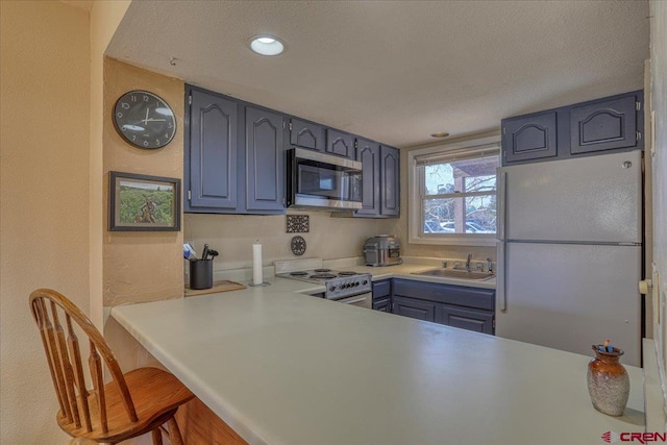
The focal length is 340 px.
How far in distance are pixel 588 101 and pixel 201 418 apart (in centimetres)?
286

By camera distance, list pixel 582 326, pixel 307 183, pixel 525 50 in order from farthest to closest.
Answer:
1. pixel 307 183
2. pixel 582 326
3. pixel 525 50

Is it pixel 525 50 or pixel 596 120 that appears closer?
pixel 525 50

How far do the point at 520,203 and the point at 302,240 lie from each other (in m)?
1.75

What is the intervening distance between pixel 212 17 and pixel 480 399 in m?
1.60

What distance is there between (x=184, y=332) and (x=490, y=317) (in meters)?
2.12

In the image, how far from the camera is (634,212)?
6.16 feet

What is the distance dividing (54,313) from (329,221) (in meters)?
2.41

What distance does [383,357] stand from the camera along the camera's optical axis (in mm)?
1035

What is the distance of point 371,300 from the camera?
279cm

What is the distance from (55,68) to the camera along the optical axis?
1.78 meters

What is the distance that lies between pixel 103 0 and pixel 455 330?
2.21 m

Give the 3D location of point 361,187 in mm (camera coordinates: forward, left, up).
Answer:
(3158, -256, 329)

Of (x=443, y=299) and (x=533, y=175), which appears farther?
(x=443, y=299)

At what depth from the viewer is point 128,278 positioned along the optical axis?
1727mm

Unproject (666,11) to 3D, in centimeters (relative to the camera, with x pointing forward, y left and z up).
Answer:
(41, -40, 25)

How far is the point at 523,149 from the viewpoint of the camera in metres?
2.52

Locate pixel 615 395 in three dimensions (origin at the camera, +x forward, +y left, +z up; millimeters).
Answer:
(688, -569, -349)

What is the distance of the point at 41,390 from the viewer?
1743 mm

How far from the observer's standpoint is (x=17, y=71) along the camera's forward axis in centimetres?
166

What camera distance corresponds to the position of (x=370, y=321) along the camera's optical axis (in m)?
1.43

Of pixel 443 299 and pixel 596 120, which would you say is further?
pixel 443 299

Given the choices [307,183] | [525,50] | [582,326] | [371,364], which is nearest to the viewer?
[371,364]
